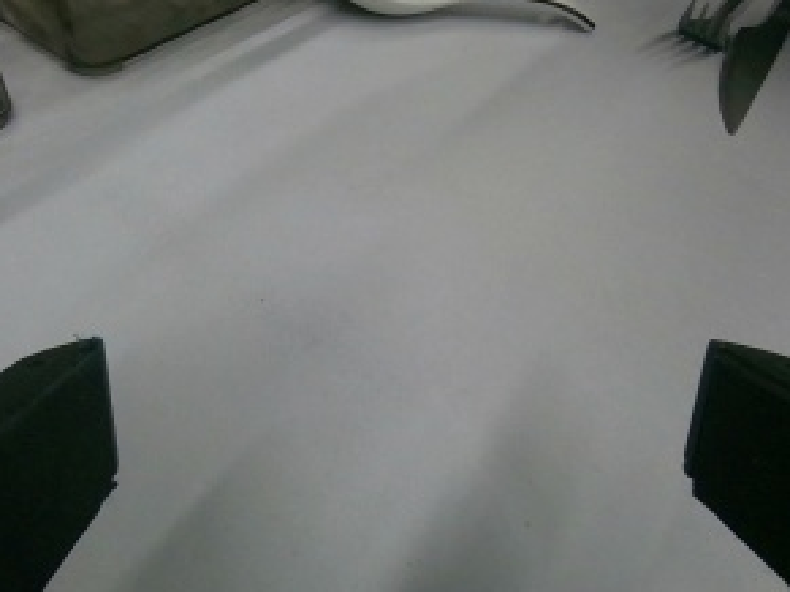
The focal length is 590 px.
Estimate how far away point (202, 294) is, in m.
0.151
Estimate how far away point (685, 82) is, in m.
0.254
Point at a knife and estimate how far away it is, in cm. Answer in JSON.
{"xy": [753, 52], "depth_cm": 27.8}
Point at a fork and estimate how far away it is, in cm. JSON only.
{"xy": [704, 28], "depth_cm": 27.9}
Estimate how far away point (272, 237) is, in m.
0.165
